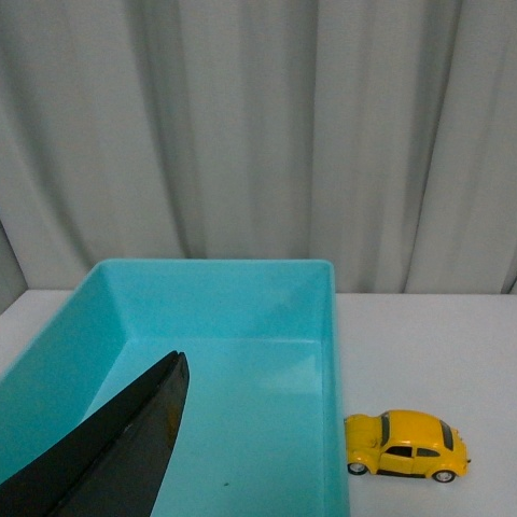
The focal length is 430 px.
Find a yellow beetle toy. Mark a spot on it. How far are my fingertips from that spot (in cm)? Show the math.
Where the fingertips would meet: at (352, 355), depth ≈ 10.2 cm
Yellow beetle toy: at (406, 444), depth ≈ 33.6 cm
Forward = object depth - fingertip depth = 33.6 - 10.2 = 23.4 cm
Right of the fingertips ≈ 6.3 cm
Down from the fingertips ≈ 12.0 cm
Straight-line distance = √(forward² + right² + down²) = √(23.4² + 6.3² + 12.0²) = 27.0 cm
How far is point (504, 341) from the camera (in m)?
0.50
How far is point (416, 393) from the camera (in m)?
0.43
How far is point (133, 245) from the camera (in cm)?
52.5
